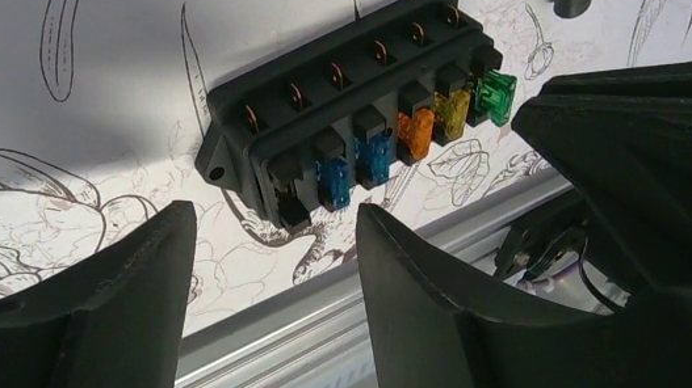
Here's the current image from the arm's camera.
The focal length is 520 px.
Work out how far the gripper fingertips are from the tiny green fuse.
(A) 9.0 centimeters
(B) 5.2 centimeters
A
